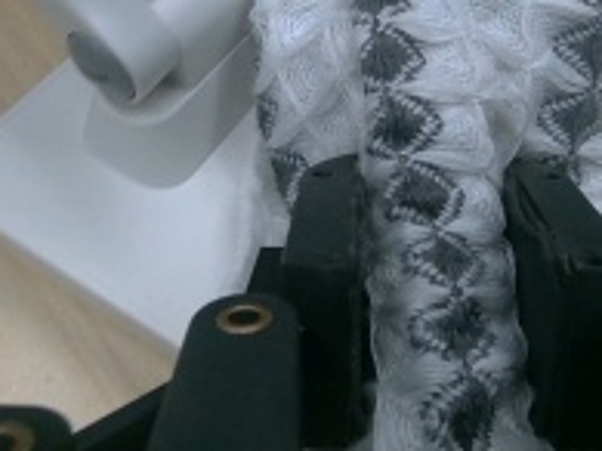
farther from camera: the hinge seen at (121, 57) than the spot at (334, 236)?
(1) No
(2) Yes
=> (2) Yes
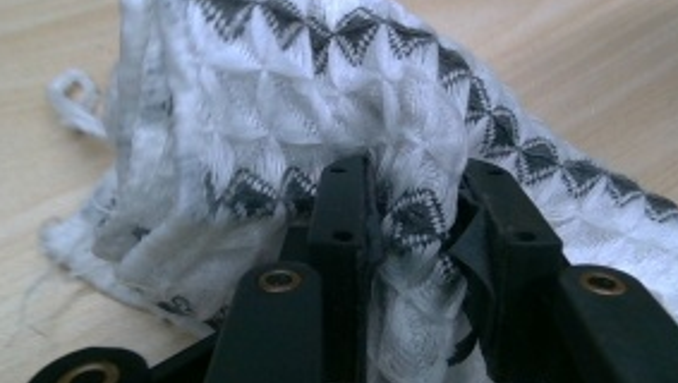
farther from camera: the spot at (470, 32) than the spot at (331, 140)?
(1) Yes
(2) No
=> (1) Yes
